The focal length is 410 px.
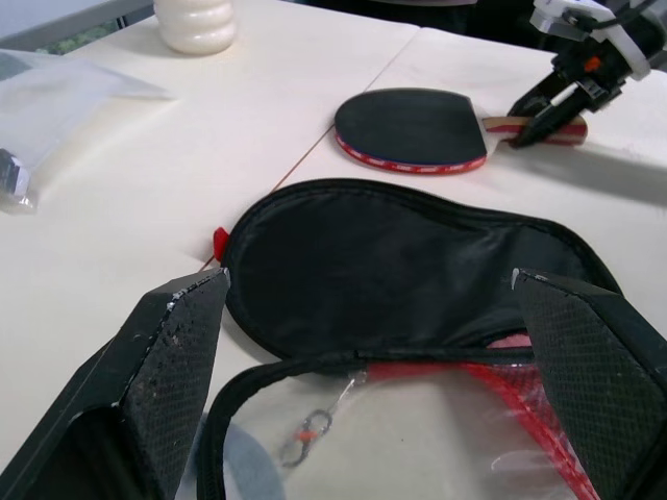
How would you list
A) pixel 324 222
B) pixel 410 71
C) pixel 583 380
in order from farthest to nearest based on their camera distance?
pixel 410 71 → pixel 324 222 → pixel 583 380

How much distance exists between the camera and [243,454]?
0.202 metres

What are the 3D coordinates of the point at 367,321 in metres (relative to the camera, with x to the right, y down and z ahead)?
(0.022, 0.042, 0.253)

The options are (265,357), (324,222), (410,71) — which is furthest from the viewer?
(410,71)

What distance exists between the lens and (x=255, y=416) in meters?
0.215

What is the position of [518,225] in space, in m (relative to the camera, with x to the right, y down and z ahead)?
(0.145, -0.021, 0.317)

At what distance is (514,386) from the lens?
0.225 m

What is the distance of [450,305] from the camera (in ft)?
0.863

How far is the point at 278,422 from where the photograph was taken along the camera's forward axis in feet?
0.702

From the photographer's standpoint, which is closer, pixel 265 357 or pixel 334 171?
pixel 265 357

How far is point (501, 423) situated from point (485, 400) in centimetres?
1.4

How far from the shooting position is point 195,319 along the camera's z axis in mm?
80

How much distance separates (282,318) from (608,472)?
0.201 m

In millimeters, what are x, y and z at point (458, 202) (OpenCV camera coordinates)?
(100, -40, 324)

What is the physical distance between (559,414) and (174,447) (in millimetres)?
74

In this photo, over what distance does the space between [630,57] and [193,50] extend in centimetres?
47.2

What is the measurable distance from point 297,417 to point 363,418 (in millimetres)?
35

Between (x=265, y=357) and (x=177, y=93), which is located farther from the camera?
(x=177, y=93)

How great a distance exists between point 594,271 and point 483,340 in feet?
0.358

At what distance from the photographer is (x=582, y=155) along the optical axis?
1.307 ft

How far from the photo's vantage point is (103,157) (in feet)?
1.220

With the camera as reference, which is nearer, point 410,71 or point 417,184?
point 417,184

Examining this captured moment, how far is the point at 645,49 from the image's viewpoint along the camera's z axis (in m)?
0.324
